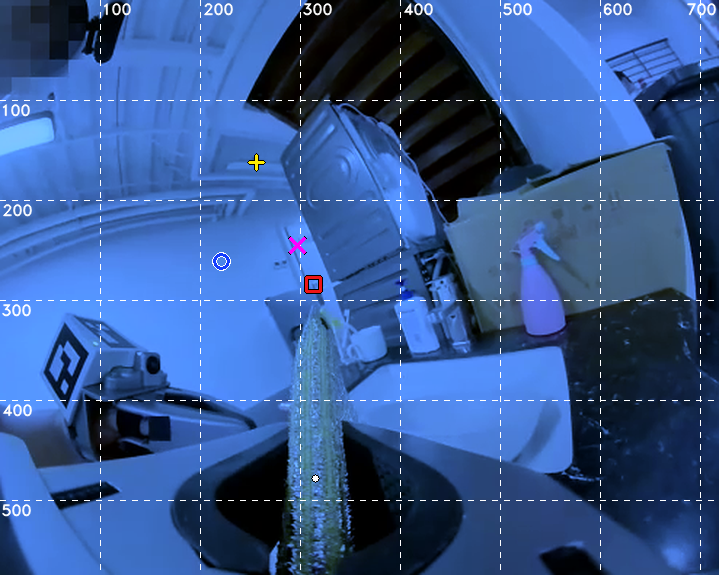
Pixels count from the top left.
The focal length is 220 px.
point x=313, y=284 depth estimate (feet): 9.2
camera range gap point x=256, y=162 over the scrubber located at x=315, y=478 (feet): 6.1
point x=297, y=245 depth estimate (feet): 9.4
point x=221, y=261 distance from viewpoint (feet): 6.9
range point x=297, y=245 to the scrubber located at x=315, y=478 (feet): 9.9
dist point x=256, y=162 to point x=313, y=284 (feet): 5.2
